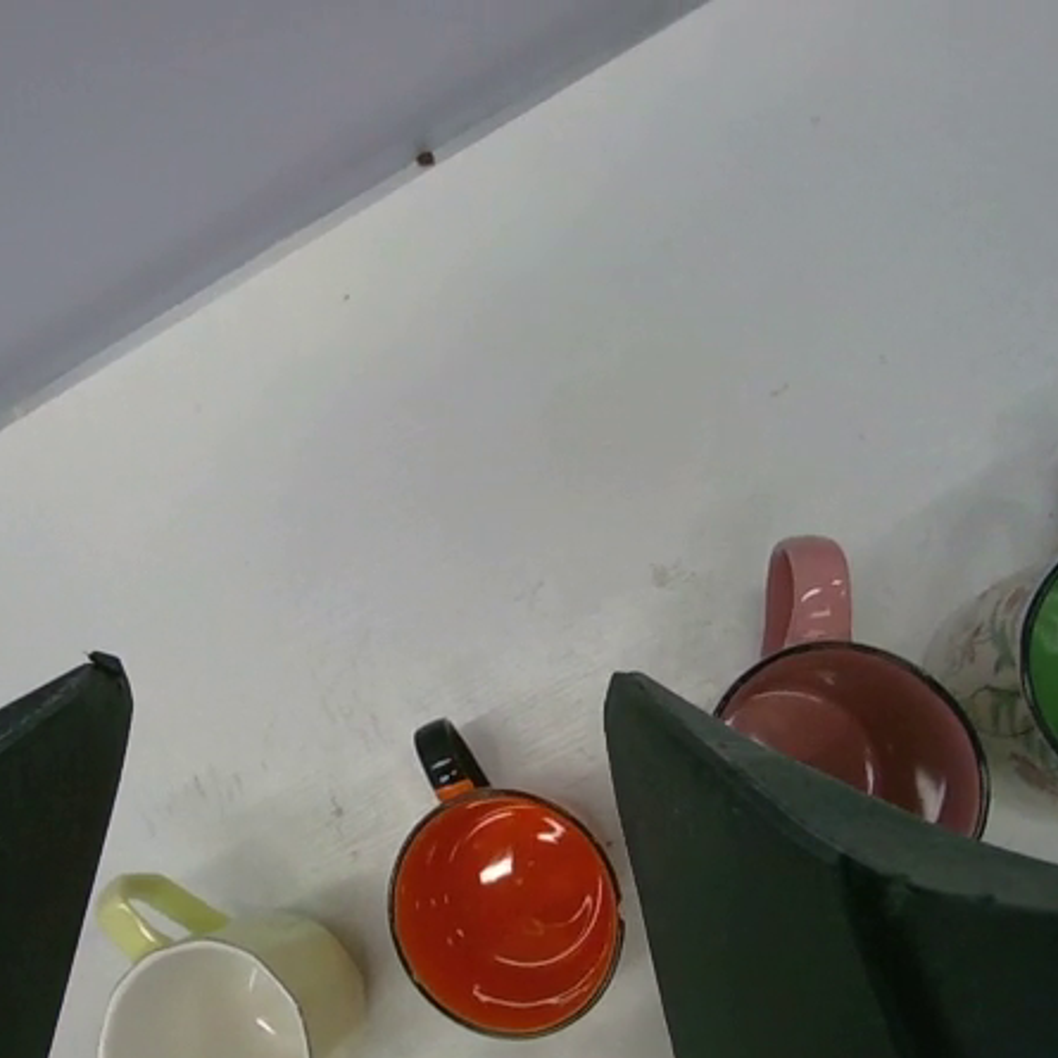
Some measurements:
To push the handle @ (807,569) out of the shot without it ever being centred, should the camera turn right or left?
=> Left.
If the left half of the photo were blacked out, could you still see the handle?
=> Yes.
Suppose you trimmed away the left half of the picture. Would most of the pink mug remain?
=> Yes.
